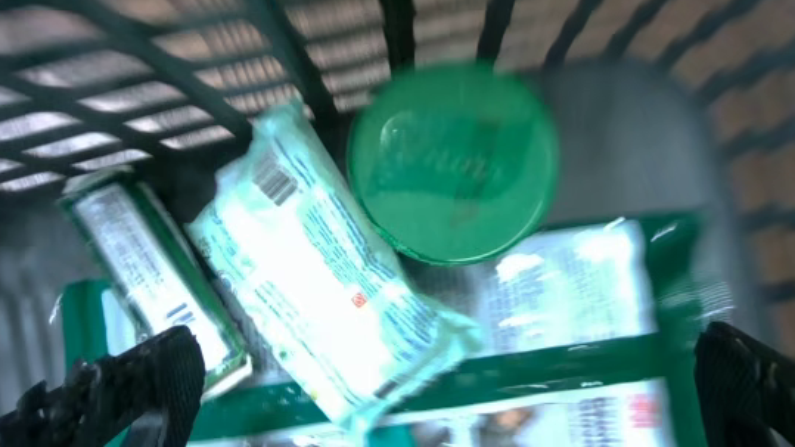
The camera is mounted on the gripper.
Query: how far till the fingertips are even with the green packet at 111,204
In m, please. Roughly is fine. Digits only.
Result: 0.09
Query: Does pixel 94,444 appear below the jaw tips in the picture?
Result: yes
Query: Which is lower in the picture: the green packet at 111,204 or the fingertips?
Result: the fingertips
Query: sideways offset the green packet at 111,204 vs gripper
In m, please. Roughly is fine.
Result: 0.13 to the left
